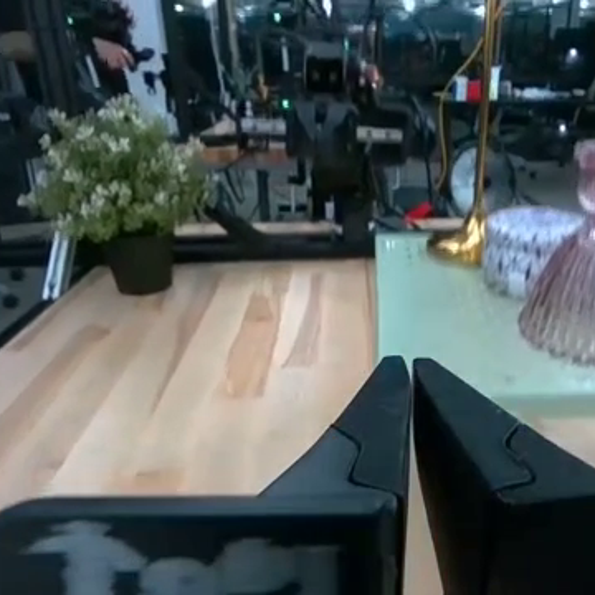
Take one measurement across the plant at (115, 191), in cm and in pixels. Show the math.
True span ≈ 15.0 cm
Edges: (71, 240), (167, 136)
Span in the image = √((167 - 71)² + (240 - 136)²) = 142 px
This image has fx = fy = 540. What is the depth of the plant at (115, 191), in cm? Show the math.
Distance from the camera = focal length × true span / span in the image = 540 × 15.0 / 142 = 57.0 cm
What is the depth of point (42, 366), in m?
0.50
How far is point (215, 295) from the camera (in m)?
0.65
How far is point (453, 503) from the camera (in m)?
0.08
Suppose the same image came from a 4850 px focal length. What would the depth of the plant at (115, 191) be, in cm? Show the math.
Distance from the camera = focal length × true span / span in the image = 4850 × 15.0 / 142 = 512.3 cm
